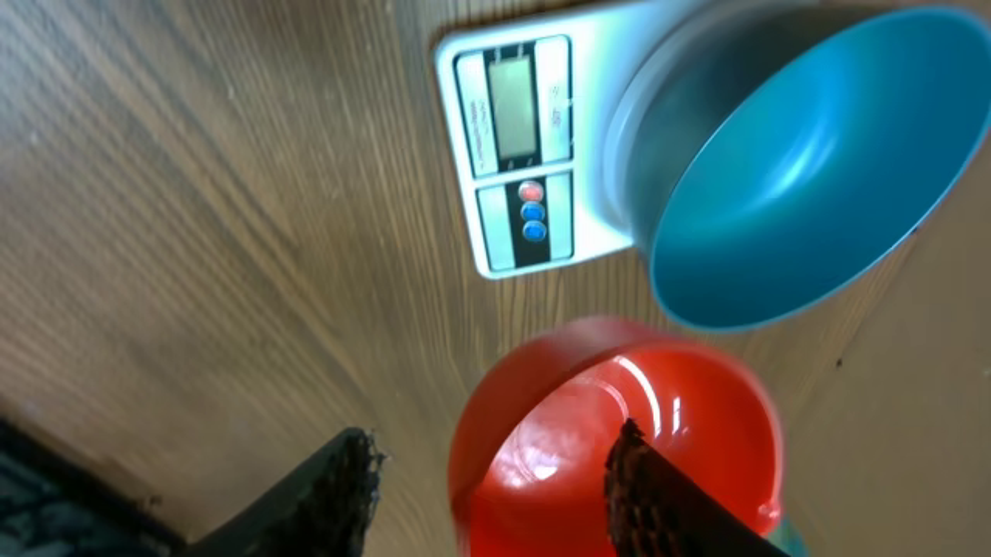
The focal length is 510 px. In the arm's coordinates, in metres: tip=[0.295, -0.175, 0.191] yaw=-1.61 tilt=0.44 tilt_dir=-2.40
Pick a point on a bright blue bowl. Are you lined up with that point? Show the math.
Bright blue bowl: pixel (830, 160)
Where the gripper would land: (360, 67)
Gap right in the image ≈ 0.249 m
Gap up in the image ≈ -0.058 m
Image right, in the arm's axes = (cos(yaw), sin(yaw)) = (cos(-1.61), sin(-1.61)) = (-0.039, -0.999)
Image up, in the arm's axes = (-sin(yaw), cos(yaw)) = (0.999, -0.039)
Move = gap right * image right + gap up * image up = 0.249 * (-0.039, -0.999) + (-0.058) * (0.999, -0.039) = (-0.068, -0.246) m
Target = tip + move = (0.295, -0.175) + (-0.068, -0.246) = (0.227, -0.421) m
Distance to move = sqrt((-0.068)^2 + (-0.246)^2) = 0.255 m
Lined up (within 0.02 m)? 0.255 >= 0.02, so no
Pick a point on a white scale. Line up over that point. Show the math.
White scale: pixel (552, 78)
Where the gripper would land: (360, 67)
Gap right in the image ≈ 0.086 m
Gap up in the image ≈ -0.007 m
Image right, in the arm's axes = (cos(yaw), sin(yaw)) = (cos(-1.61), sin(-1.61)) = (-0.039, -0.999)
Image up, in the arm's axes = (-sin(yaw), cos(yaw)) = (0.999, -0.039)
Move = gap right * image right + gap up * image up = 0.086 * (-0.039, -0.999) + (-0.007) * (0.999, -0.039) = (-0.010, -0.086) m
Target = tip + move = (0.295, -0.175) + (-0.010, -0.086) = (0.285, -0.261) m
Distance to move = sqrt((-0.010)^2 + (-0.086)^2) = 0.087 m
Lined up already (within 0.02 m)? 0.087 >= 0.02, so no
